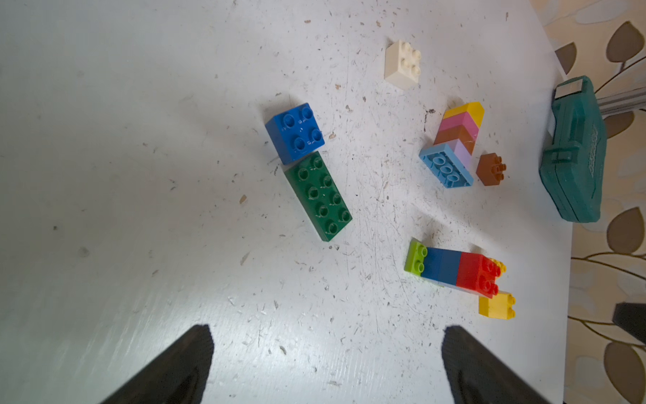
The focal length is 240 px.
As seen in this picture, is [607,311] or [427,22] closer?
[427,22]

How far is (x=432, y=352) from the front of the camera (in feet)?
0.904

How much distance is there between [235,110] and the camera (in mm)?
170

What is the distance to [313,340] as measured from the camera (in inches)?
7.73

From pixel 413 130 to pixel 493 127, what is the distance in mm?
196

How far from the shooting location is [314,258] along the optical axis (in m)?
0.200

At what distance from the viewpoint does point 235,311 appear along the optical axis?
0.166 meters

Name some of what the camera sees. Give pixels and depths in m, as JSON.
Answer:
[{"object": "green brick", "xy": [317, 196], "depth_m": 0.188}, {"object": "blue brick", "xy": [295, 133], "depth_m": 0.173}]

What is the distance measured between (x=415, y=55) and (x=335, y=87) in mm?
96

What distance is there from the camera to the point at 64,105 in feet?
0.413

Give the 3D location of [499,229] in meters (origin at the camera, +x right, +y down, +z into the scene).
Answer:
(0.275, 0.040, 0.369)

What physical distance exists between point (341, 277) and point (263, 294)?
7.1 cm

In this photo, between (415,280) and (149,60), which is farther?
(415,280)

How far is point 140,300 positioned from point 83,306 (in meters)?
0.024

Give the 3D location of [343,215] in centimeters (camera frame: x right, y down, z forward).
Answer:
(1.7, 1.1, 20.0)

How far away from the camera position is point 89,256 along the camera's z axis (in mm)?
129

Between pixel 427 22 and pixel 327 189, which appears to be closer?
pixel 327 189

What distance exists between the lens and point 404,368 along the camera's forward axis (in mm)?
250
